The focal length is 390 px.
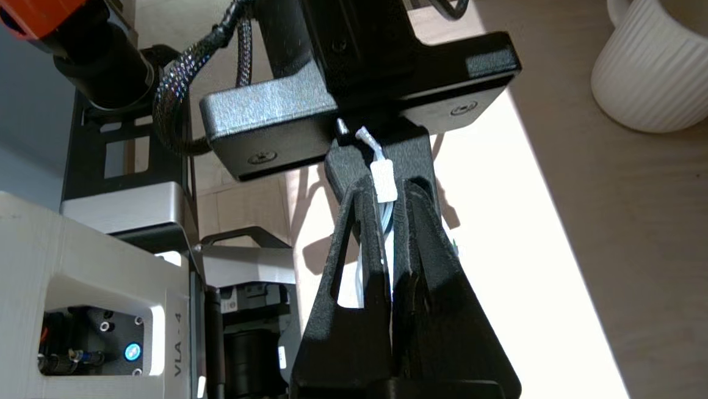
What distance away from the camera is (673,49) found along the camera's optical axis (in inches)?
9.75

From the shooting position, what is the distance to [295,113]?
147mm

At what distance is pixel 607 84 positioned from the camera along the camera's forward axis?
30.8 cm

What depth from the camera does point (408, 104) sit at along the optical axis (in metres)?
0.163

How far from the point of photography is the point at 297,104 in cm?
14.9

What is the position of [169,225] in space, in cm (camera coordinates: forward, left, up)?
(44.2, 21.0, -2.9)

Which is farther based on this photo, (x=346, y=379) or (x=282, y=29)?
(x=282, y=29)

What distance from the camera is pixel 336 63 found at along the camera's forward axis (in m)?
0.147

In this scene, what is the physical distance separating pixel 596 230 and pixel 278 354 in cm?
69.5

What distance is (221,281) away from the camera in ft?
2.847

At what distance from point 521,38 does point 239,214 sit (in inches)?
40.41

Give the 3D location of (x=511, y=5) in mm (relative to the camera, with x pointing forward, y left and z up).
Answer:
(383, -154, 189)

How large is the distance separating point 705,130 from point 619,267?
0.138 m

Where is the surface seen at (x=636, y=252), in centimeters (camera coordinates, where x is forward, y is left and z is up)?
(28.0, -20.2, -3.8)

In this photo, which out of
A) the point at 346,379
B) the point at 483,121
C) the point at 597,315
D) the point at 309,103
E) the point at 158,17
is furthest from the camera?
the point at 158,17

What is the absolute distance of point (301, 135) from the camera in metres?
0.159

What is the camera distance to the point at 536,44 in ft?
1.183

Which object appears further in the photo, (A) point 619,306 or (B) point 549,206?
(B) point 549,206

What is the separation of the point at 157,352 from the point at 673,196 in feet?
1.473

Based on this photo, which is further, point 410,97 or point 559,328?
point 559,328

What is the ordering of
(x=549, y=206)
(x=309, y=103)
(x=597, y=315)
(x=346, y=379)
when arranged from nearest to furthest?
(x=346, y=379)
(x=309, y=103)
(x=597, y=315)
(x=549, y=206)

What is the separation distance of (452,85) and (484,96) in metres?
0.027

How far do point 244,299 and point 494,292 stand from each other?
0.704 meters
